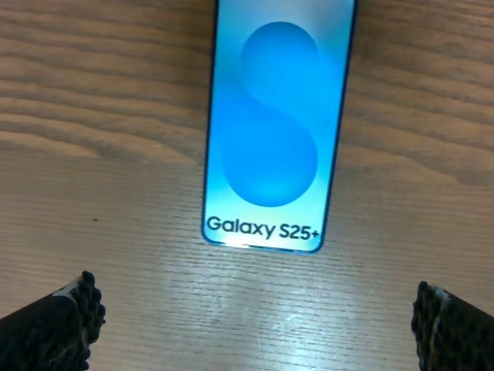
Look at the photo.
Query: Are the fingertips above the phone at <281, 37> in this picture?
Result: no
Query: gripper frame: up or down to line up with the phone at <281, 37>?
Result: up
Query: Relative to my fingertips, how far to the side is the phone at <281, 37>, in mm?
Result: 12 to the right
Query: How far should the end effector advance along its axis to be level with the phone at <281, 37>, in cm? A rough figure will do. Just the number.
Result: 12
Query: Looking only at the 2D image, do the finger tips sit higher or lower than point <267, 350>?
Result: higher
